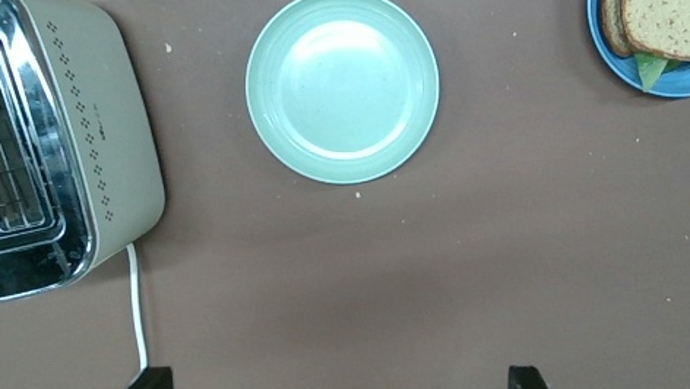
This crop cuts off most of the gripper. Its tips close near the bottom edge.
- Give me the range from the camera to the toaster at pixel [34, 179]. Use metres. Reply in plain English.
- Around 0.428 meters.
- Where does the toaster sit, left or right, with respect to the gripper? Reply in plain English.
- My answer: left.
